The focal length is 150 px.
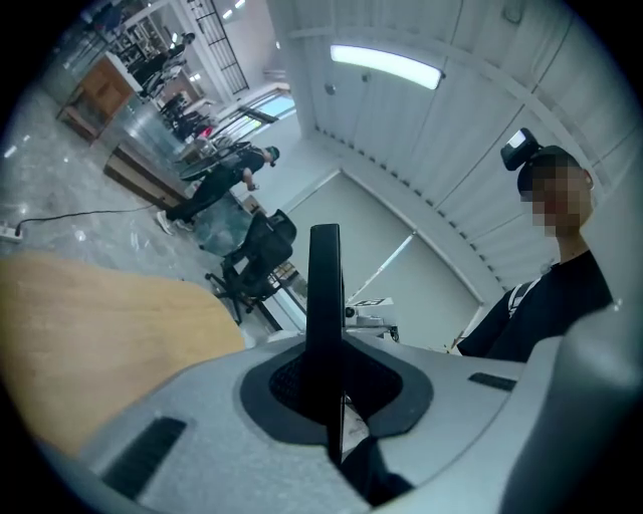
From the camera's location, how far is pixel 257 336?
4.822 feet

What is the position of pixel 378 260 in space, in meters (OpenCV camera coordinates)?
(0.815, 0.046, 2.264)

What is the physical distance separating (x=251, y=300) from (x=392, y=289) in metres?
2.000

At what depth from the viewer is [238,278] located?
1186mm

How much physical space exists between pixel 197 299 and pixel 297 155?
3010mm

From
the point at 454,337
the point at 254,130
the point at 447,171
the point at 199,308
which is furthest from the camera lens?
the point at 254,130

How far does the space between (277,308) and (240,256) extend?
96.0 cm

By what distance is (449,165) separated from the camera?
4.338ft

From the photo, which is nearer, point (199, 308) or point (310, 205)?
point (199, 308)

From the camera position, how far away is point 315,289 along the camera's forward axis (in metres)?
0.090

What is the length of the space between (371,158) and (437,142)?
4.015 ft

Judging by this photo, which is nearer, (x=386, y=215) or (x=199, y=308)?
(x=199, y=308)

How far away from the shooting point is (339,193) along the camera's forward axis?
2.554 metres

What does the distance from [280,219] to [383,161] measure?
2056 mm

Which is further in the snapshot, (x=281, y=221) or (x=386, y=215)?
(x=386, y=215)

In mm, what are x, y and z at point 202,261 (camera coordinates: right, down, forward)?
(-1521, 49, 1591)

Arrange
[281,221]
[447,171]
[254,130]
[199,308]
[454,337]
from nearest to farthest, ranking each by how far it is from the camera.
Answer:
[199,308] < [281,221] < [447,171] < [454,337] < [254,130]

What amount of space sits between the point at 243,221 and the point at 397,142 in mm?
2380

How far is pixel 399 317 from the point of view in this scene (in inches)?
80.74

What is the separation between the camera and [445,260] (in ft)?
6.763

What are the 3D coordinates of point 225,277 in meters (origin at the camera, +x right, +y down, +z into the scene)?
(-0.909, 0.183, 1.241)

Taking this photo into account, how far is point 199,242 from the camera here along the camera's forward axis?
1682 mm

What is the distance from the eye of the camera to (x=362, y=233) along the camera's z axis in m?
2.373
